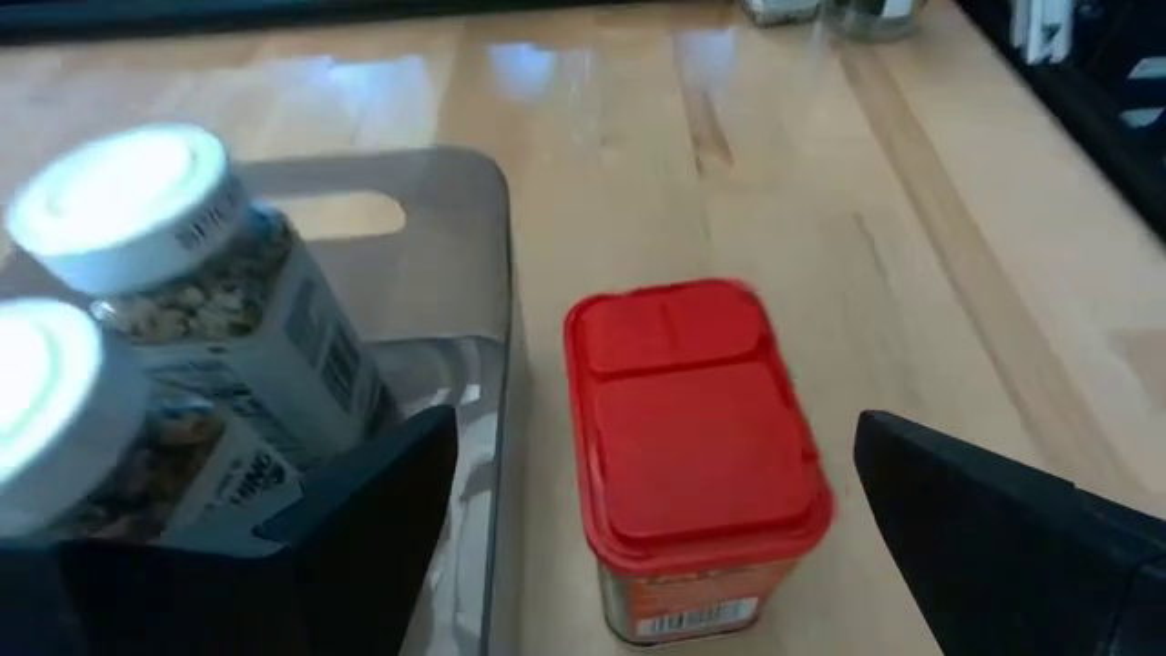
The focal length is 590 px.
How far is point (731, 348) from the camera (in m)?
0.125
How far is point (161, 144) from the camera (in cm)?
13.5
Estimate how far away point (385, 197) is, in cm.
19.6
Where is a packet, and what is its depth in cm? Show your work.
Pixel: (693, 438)
Opposite edges: (577, 478), (812, 437)
Apparent size = sqrt((812 - 577)^2 + (478 - 437)^2) = 239 px
Actual size ≈ 4.6 cm
Depth = focal length * actual size / apparent size = 590 * 4.6 / 239 = 11.4 cm
